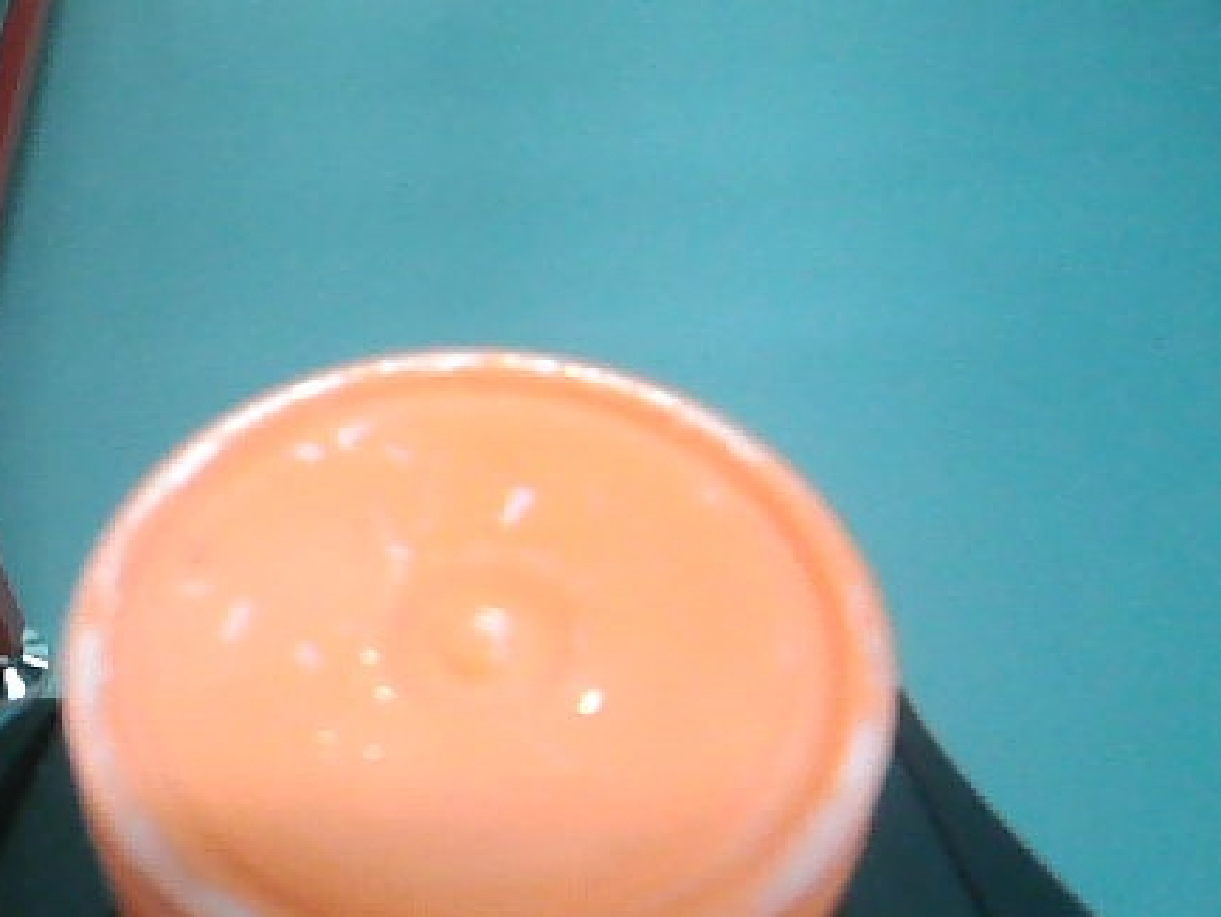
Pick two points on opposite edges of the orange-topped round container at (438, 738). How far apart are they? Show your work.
Real span ~ 5.5 cm
Opposite edges: (71, 738), (887, 738)
Span in pixels = 887 - 71 = 816 px
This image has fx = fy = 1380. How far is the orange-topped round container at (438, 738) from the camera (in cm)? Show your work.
Depth = focal length * real span / span in pixels = 1380 * 5.5 / 816 = 9.3 cm
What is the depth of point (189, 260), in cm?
167.6
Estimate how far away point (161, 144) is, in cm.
183.4
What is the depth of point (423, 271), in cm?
165.8
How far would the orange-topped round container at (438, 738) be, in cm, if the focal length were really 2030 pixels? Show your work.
Depth = focal length * real span / span in pixels = 2030 * 5.5 / 816 = 13.7 cm
